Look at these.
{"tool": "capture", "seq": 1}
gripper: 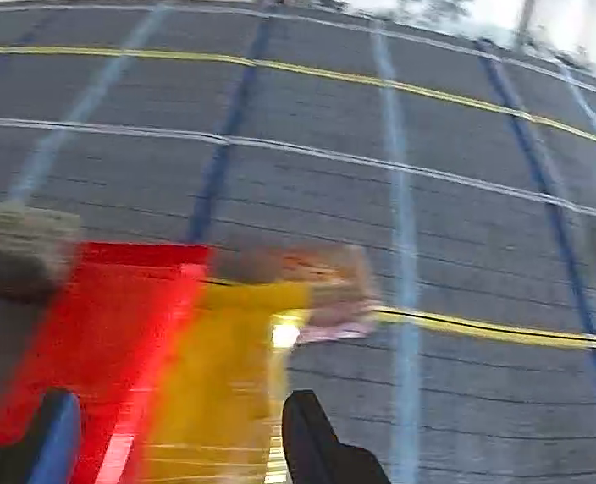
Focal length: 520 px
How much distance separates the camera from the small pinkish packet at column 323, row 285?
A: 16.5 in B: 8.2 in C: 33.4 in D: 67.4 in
B
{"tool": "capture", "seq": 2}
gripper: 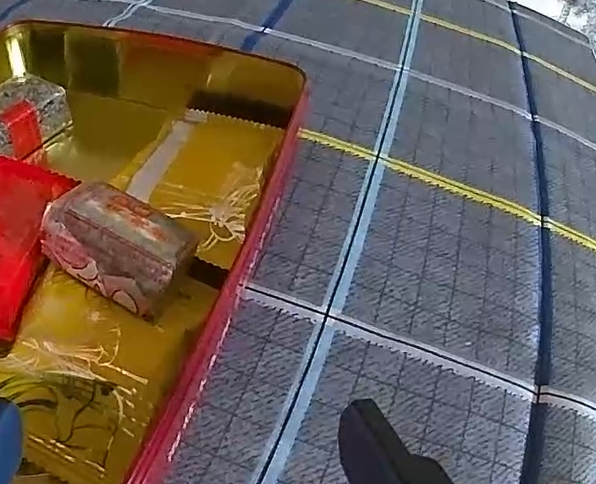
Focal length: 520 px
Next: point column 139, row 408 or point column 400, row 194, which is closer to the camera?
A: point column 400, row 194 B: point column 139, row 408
B
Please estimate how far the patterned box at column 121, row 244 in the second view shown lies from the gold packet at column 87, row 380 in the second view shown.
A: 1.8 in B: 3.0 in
A
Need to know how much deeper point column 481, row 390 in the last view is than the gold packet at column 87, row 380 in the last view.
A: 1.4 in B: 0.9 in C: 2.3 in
C
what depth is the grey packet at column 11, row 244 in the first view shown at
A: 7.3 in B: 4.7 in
A
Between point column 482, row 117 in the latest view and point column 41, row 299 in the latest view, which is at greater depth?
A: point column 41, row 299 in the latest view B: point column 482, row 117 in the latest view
B
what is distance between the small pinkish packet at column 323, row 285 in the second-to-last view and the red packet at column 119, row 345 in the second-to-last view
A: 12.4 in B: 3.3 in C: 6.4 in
B
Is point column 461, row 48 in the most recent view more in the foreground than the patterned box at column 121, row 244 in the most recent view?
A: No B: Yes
A
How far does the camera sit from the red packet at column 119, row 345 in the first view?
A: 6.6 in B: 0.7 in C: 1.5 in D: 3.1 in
A
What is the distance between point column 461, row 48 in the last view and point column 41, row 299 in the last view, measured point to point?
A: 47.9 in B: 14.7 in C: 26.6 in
B
